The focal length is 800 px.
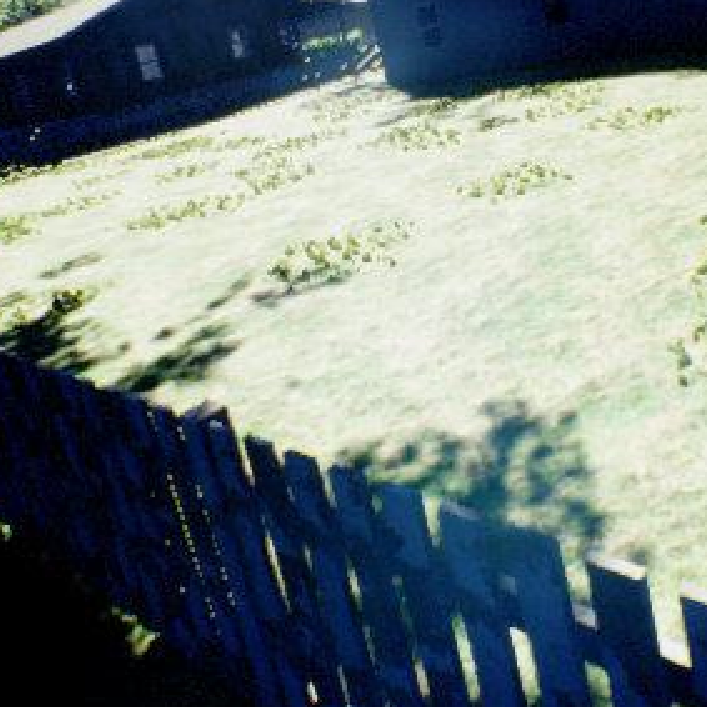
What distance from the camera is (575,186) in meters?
9.18

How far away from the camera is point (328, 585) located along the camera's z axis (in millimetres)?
2523

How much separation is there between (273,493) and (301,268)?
639 cm

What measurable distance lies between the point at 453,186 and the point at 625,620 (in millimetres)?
9458

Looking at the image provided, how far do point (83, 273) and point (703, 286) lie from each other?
815cm

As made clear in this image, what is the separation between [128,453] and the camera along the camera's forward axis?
327cm

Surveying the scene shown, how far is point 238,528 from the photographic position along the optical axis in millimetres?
2814

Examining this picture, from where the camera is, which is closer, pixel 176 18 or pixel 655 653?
pixel 655 653

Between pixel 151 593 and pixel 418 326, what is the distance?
331 centimetres

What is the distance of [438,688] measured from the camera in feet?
7.59

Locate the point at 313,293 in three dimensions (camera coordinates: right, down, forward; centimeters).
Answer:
(-38, -62, 788)

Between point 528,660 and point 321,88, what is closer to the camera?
point 528,660

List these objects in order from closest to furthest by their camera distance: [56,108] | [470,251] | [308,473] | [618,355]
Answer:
[308,473] < [618,355] < [470,251] < [56,108]

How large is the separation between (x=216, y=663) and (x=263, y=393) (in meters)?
2.75

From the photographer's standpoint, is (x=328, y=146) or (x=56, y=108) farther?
(x=56, y=108)

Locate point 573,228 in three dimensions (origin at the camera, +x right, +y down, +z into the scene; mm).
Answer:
(2190, -1247, 7753)

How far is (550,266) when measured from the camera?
6960 mm

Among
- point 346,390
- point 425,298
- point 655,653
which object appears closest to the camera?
point 655,653

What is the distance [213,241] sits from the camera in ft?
36.1

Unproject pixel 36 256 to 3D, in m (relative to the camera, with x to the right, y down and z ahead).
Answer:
(-5.01, -1.62, 12.99)

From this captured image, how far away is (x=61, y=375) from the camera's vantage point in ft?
11.4

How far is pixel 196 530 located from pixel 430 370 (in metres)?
2.86

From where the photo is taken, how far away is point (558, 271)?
22.3 feet
